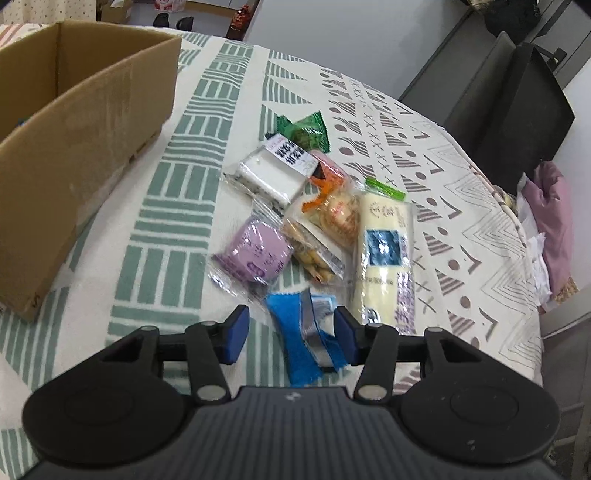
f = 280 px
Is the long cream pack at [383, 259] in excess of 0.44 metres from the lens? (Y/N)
N.
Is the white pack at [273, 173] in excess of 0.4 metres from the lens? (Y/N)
N.
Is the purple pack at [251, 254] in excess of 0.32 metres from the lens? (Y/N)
N.
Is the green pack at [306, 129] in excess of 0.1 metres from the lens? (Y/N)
Y.
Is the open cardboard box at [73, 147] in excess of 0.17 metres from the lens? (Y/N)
N.
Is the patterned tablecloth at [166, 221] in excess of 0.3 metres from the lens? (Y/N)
N.
